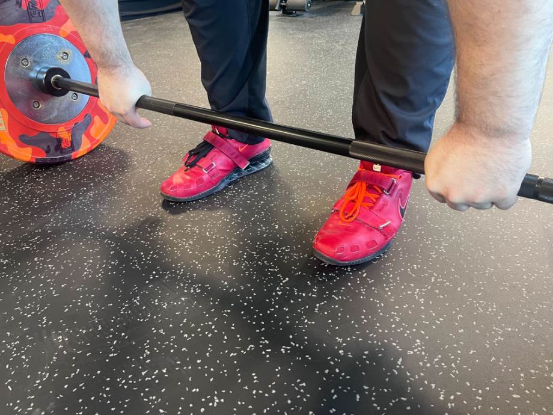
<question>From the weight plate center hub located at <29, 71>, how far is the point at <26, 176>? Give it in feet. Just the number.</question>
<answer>0.8</answer>
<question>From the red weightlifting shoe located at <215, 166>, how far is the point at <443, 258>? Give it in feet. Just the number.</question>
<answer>1.7</answer>
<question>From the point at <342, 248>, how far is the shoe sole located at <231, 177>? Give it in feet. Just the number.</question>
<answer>1.2</answer>
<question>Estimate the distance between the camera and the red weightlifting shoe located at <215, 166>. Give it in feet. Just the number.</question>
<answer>4.1</answer>
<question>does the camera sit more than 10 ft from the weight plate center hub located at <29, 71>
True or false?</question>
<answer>false</answer>
